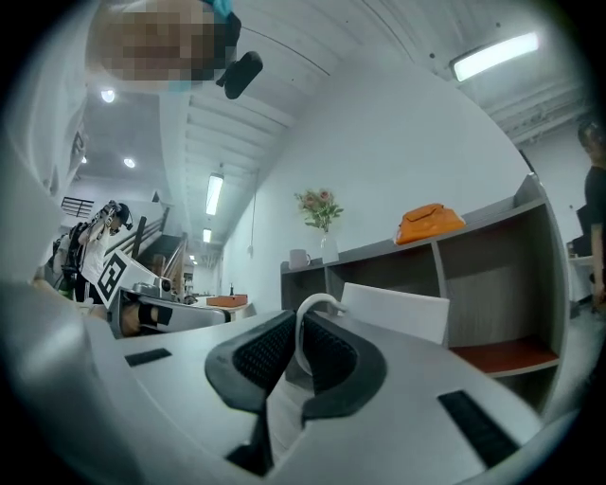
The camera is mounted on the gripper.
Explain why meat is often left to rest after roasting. Resting helps the meat keep more of its juices when it is sliced.
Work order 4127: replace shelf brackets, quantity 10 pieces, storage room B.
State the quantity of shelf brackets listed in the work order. The work order lists 10 pieces.
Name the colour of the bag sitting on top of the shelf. Orange
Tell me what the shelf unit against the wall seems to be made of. Wood or wood-look board
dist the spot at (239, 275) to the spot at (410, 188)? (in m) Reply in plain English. Measured point to point, the spot at (239, 275) and the spot at (410, 188) are 2.220 m apart.
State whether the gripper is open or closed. Nearly closed
